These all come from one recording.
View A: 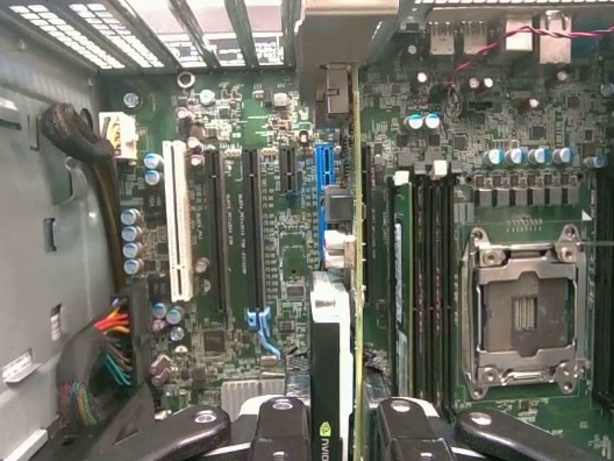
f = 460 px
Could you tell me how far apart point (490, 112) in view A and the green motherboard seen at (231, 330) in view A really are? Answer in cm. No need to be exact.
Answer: 19 cm
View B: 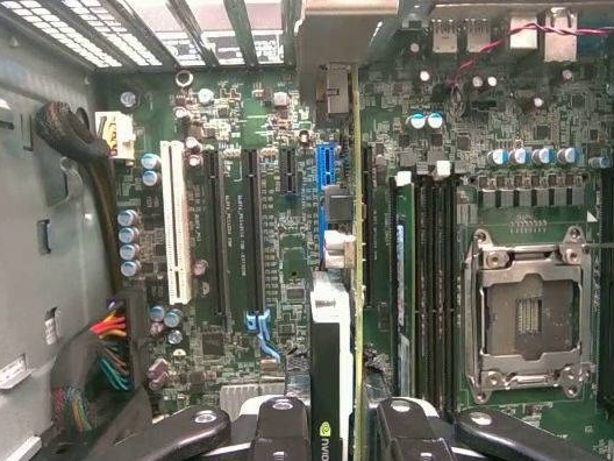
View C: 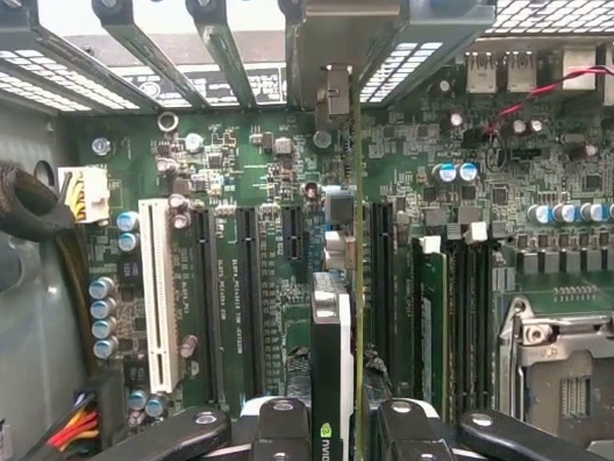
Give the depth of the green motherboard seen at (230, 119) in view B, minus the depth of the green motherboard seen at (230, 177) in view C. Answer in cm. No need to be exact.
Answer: 4 cm
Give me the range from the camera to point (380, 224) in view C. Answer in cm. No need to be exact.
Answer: 21 cm
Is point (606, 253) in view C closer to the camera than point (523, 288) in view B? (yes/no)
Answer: Yes
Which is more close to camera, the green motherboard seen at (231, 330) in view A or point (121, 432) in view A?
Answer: Point (121, 432) in view A
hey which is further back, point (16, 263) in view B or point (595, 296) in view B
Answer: Point (595, 296) in view B
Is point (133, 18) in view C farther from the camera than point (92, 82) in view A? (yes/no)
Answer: No
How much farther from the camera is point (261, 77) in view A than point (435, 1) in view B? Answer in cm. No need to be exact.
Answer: 4 cm
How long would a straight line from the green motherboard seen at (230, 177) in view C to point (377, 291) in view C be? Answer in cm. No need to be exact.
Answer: 9 cm
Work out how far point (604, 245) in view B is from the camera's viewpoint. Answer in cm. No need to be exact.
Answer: 25 cm
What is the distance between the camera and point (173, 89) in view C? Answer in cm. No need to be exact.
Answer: 16 cm
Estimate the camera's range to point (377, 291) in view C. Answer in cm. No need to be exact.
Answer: 21 cm
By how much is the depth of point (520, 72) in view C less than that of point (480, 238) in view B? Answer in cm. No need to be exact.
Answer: 6 cm
